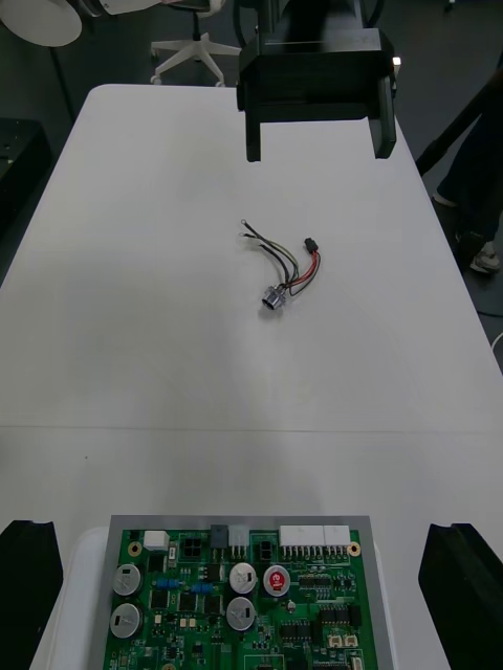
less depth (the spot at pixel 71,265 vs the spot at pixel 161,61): The spot at pixel 71,265
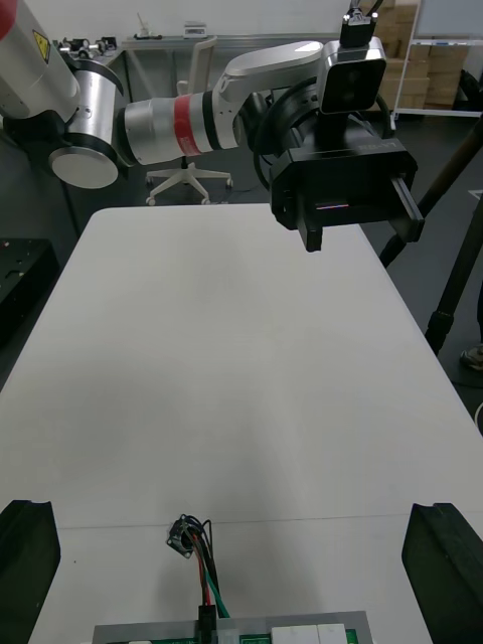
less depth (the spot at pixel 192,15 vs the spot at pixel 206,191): The spot at pixel 206,191
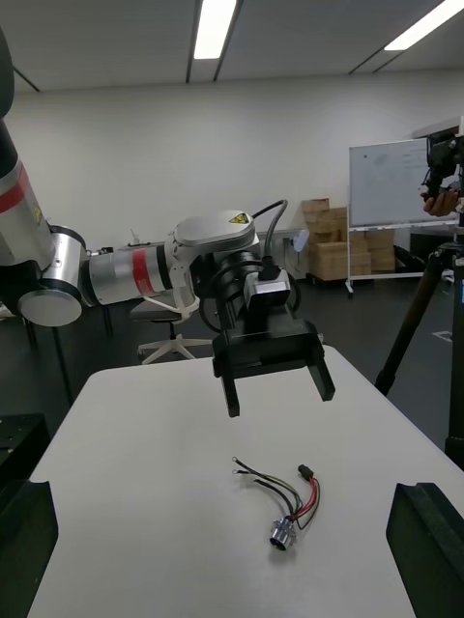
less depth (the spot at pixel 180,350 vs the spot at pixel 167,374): The spot at pixel 167,374
